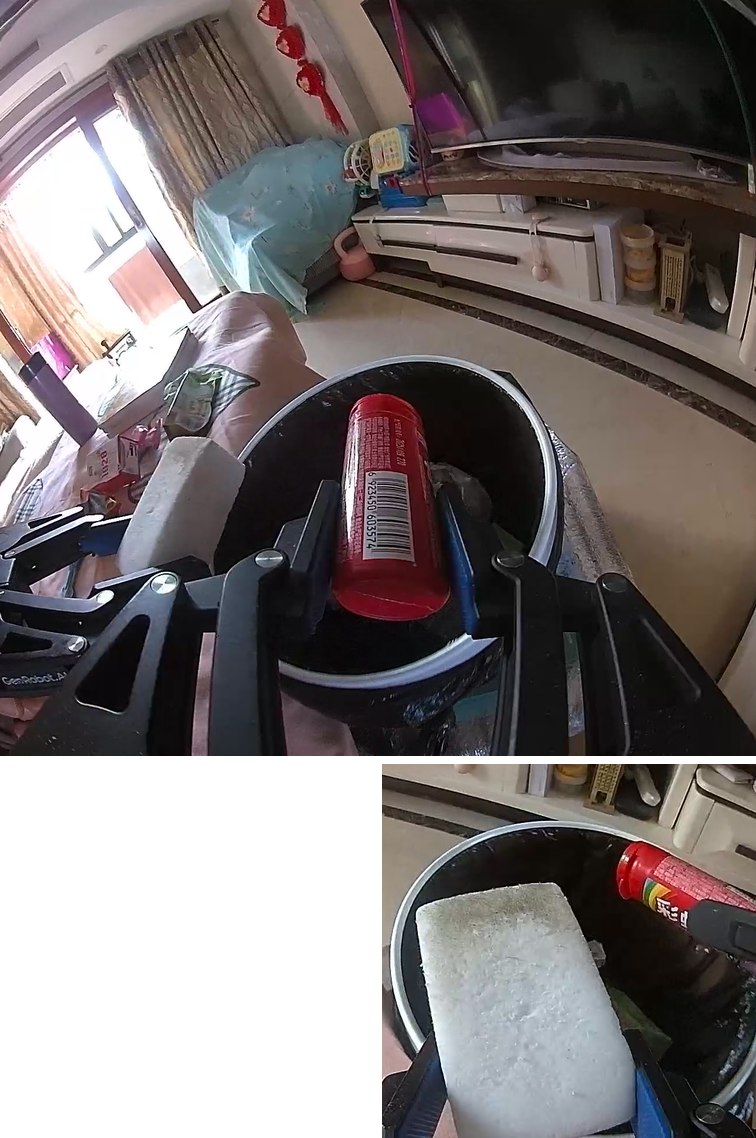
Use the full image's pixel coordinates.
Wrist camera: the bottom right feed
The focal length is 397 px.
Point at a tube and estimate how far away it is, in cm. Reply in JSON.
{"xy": [669, 887], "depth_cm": 17.0}
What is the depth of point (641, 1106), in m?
0.09
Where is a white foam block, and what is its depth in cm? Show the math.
Location: (522, 1012)
Endpoints: (435, 1037), (609, 997)
Apparent size = sqrt((609 - 435)**2 + (1037 - 997)**2) = 179 px
Real size ~ 4.7 cm
Depth = focal length * real size / apparent size = 397 * 4.7 / 179 = 10.4 cm
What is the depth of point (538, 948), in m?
0.11
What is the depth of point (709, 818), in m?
0.86
